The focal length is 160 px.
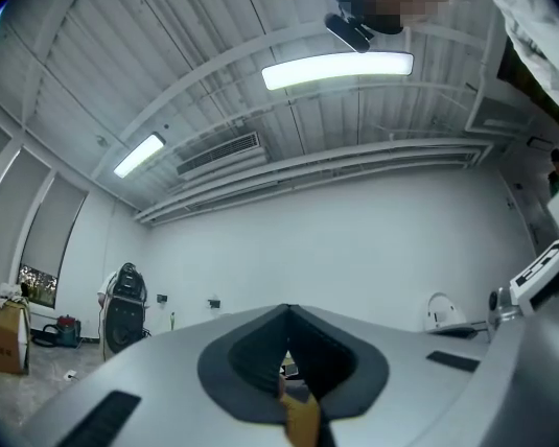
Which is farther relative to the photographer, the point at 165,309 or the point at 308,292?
the point at 165,309

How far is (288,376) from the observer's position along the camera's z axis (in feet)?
2.323

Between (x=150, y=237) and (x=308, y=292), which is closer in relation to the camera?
(x=308, y=292)

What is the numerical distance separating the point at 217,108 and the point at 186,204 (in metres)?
1.508

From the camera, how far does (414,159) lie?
1.571 meters

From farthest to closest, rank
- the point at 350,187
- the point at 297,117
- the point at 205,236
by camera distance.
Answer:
1. the point at 205,236
2. the point at 350,187
3. the point at 297,117

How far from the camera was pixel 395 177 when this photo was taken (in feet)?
5.631

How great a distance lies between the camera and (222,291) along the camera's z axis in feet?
5.881

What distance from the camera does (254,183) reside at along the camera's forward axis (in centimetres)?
196.8

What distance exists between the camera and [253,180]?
1968 mm

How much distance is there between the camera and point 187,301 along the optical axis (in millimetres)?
1888

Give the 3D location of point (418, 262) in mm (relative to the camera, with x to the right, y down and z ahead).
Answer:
(1410, 389, 1254)

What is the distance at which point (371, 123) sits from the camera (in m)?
1.515

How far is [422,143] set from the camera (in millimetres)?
1267

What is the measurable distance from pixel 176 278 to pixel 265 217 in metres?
1.694

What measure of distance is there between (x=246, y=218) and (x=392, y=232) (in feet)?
5.971

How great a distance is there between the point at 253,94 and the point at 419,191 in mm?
2171

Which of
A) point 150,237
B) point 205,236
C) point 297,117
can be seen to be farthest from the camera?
point 150,237

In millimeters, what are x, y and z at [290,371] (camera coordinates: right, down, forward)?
(65, 929, 762)

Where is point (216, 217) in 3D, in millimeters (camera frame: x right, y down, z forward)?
(-972, -93, 2363)

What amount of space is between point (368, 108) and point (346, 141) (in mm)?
490

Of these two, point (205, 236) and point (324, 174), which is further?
point (205, 236)

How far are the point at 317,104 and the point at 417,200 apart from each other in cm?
157.0
